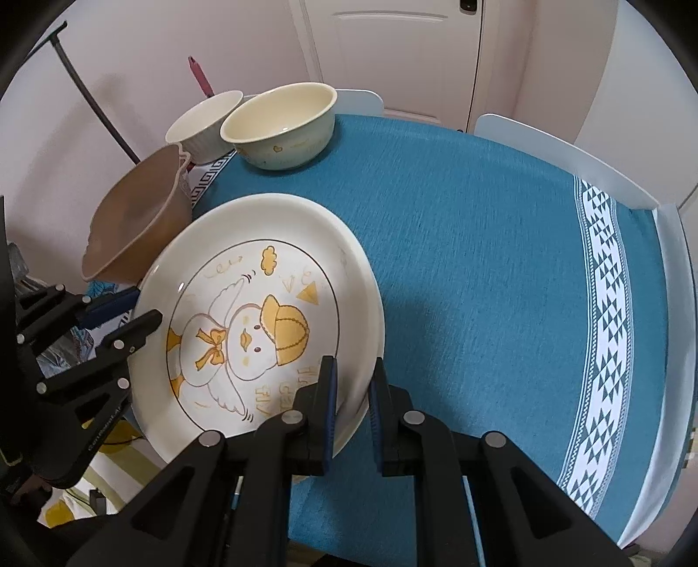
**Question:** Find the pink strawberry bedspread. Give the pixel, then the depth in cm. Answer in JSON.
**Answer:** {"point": null, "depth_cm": null}

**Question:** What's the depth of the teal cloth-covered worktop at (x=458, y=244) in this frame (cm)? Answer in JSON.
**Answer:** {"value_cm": 17.8}

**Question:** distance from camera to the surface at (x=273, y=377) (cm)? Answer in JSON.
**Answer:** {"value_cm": 14.3}

